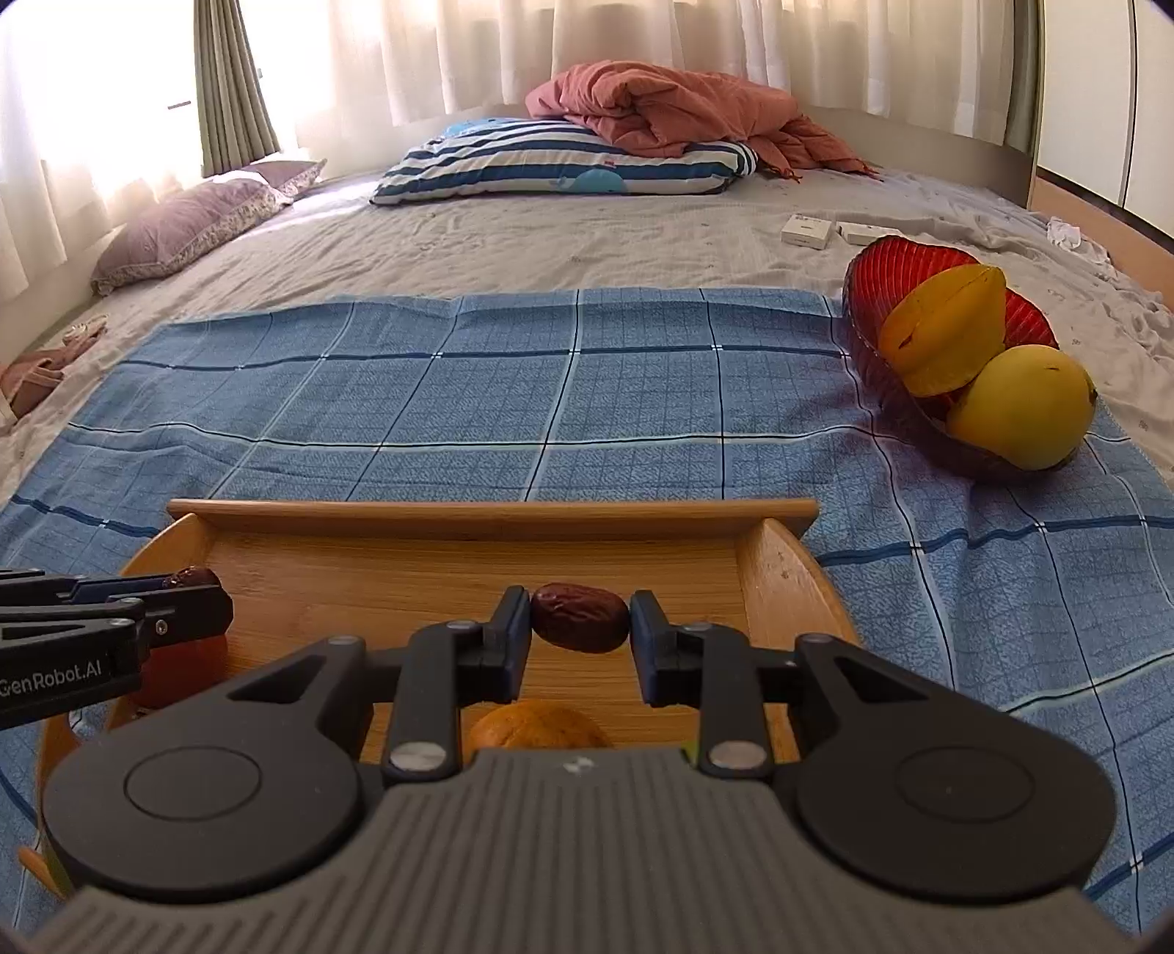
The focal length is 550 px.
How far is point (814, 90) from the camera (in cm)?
107.2
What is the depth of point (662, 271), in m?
0.56
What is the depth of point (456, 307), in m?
0.48
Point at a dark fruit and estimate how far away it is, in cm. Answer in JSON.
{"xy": [577, 617], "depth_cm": 12.0}
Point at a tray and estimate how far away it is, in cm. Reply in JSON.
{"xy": [303, 571], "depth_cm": 25.9}
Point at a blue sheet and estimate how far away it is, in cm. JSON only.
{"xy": [1025, 597], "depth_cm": 20.9}
